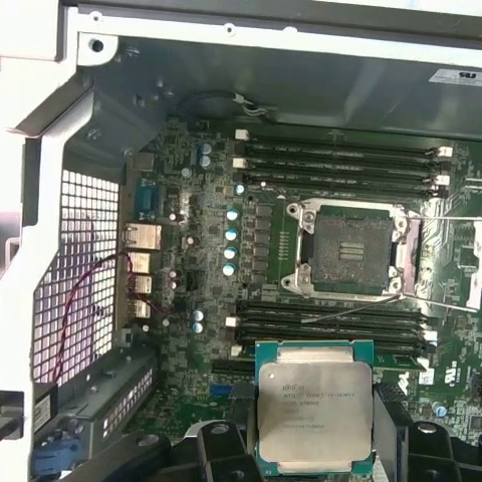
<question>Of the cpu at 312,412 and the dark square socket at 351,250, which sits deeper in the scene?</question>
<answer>dark square socket</answer>
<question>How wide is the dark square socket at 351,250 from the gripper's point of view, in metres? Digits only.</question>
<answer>0.059</answer>
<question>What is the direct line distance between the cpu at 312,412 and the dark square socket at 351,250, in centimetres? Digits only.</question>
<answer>17.5</answer>
